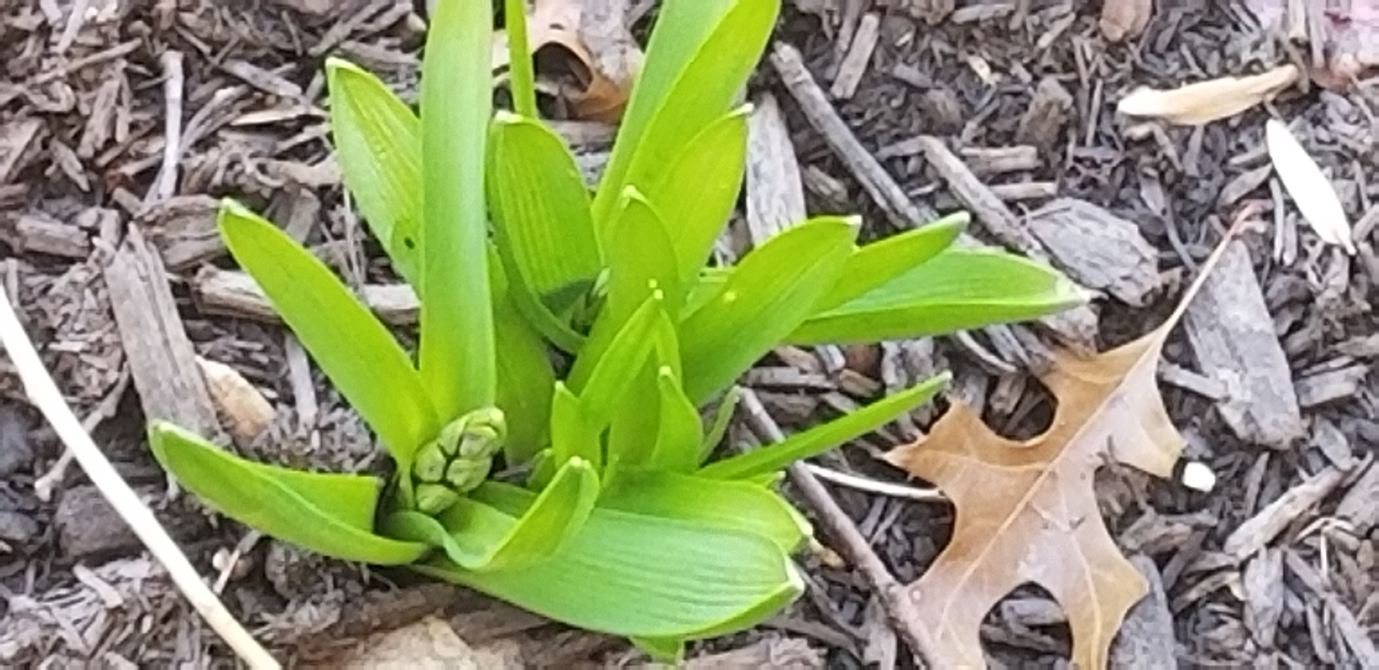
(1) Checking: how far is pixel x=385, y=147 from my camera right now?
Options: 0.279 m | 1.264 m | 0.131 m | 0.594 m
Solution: 0.594 m
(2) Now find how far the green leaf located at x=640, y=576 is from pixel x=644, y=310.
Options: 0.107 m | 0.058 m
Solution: 0.058 m
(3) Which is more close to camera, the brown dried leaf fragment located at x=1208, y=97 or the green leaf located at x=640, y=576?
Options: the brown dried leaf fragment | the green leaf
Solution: the green leaf
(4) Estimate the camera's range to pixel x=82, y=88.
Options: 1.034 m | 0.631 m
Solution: 0.631 m
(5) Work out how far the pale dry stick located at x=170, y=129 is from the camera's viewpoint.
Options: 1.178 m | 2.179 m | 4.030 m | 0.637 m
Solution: 0.637 m
